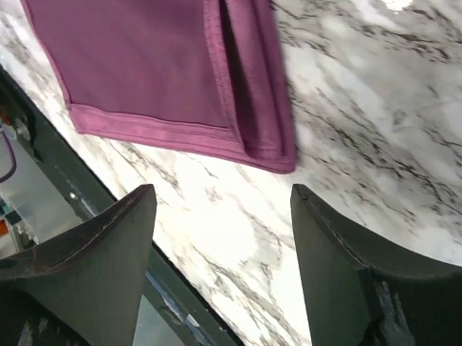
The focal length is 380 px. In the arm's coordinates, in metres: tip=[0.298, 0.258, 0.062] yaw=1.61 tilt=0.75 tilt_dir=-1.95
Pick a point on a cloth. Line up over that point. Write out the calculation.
Cloth: at (146, 4)
Going straight down, the gripper lands at: (279, 149)
Error right in the image ≈ -0.091 m
Error up in the image ≈ 0.052 m
Image right, in the arm's axes = (cos(yaw), sin(yaw)) = (cos(1.61), sin(1.61)) = (-0.039, 0.999)
Image up, in the arm's axes = (-sin(yaw), cos(yaw)) = (-0.999, -0.039)
Move = error right × image right + error up × image up = -0.091 × (-0.039, 0.999) + 0.052 × (-0.999, -0.039) = (-0.048, -0.093) m
New position = tip + move = (0.298, 0.258) + (-0.048, -0.093) = (0.250, 0.165) m
Length of the move = √((-0.048)² + (-0.093)²) = 0.105 m
Lined up before moving (within 0.02 m)? 0.105 ≥ 0.02, so no
